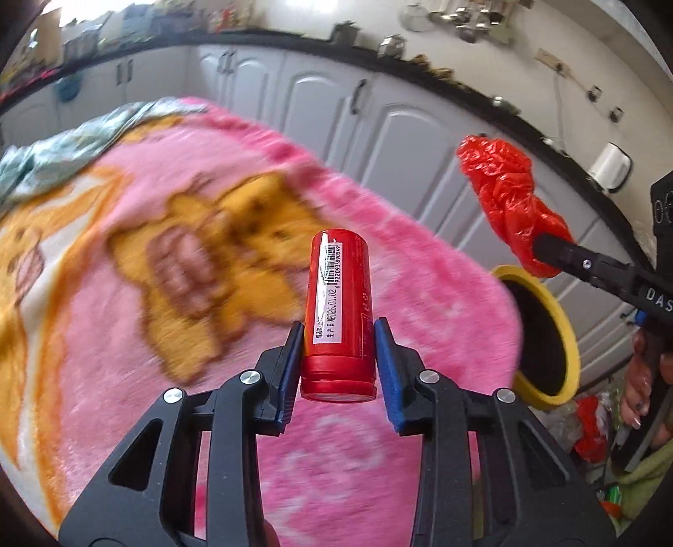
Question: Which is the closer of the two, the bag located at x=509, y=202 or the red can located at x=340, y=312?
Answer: the red can

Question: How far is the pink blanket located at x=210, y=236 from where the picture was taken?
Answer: 8.0 in

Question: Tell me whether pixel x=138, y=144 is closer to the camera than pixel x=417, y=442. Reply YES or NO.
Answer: NO

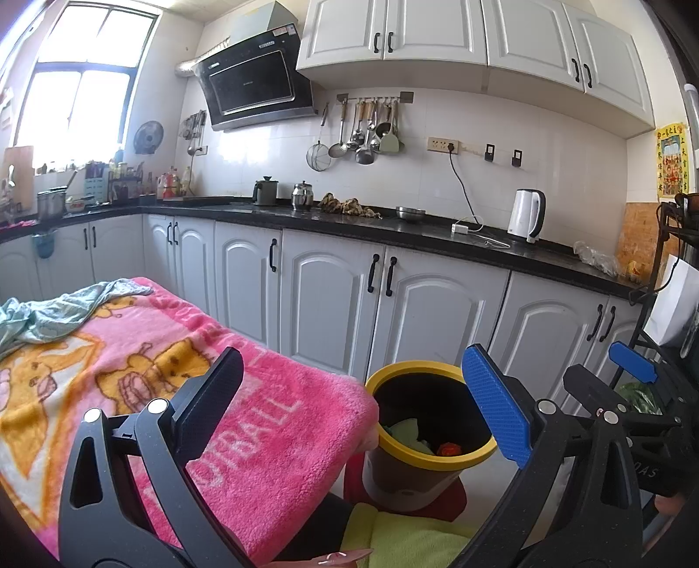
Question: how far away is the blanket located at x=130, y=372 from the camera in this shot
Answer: 12.0 in

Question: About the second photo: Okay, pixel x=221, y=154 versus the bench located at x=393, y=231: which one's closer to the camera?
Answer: the bench located at x=393, y=231

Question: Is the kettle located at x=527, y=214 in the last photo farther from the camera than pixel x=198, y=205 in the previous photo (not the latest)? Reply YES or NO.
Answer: YES

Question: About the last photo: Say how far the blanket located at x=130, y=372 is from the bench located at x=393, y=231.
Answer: 29.6 in

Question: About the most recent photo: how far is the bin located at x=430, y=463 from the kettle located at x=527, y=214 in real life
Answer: 40.8 in

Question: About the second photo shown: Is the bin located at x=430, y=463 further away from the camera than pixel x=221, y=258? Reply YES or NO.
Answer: NO

